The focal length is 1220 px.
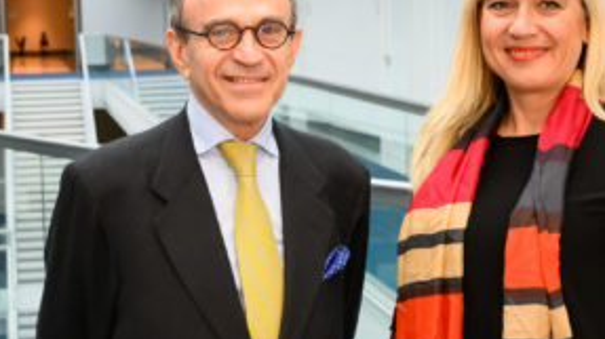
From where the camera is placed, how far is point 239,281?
1665 millimetres

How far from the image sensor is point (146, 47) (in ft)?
64.3

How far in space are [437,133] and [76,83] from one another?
24580 mm

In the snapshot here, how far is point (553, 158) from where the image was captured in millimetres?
1606

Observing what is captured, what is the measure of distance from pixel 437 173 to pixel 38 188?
320 centimetres

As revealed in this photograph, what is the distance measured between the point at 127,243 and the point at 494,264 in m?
0.49

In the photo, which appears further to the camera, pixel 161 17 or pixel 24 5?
pixel 24 5

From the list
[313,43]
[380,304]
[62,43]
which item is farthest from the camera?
[62,43]

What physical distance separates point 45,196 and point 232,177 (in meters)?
3.08

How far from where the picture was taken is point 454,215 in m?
1.67

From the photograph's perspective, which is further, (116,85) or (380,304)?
(116,85)

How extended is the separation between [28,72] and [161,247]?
2724cm

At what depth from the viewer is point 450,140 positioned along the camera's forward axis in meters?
1.84

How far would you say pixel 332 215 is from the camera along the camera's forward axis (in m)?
1.73

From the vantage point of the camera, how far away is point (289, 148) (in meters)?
1.75

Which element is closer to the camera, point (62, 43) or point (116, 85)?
point (116, 85)

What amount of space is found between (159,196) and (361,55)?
1445cm

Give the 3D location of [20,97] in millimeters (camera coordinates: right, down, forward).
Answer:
(-5697, -1436, 25757)

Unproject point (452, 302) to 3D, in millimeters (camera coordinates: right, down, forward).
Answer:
(204, 181, 1654)

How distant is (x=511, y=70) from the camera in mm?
1683

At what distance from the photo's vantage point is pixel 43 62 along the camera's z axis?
3364cm

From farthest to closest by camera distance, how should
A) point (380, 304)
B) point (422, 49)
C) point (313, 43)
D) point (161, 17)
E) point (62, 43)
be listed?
point (62, 43) → point (161, 17) → point (313, 43) → point (422, 49) → point (380, 304)

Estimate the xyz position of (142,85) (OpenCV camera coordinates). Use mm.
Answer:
(-2340, -1233, 18502)
